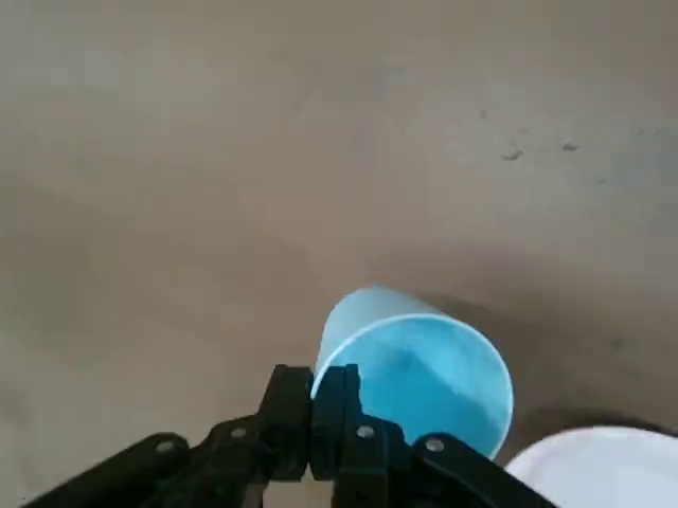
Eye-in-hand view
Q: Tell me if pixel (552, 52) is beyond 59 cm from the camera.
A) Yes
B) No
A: B)
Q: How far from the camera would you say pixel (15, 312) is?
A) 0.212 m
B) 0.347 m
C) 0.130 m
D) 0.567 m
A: D)
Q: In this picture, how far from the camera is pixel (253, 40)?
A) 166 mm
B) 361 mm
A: B)
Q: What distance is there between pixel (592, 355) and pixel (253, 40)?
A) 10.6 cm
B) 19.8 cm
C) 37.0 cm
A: C)
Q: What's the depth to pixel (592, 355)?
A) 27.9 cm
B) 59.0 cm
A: A)
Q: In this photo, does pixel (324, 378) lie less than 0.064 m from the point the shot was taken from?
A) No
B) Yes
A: A)
